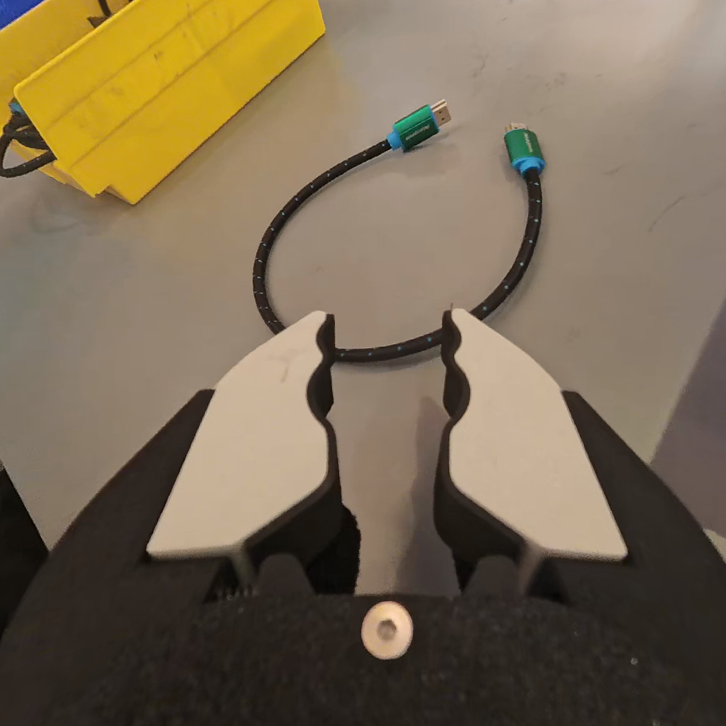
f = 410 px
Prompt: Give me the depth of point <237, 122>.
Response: 37.9 cm

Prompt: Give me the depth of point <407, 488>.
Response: 16.8 cm

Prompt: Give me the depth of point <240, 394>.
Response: 9.3 cm

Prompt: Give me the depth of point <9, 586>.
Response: 31.2 cm

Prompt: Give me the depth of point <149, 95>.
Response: 32.8 cm

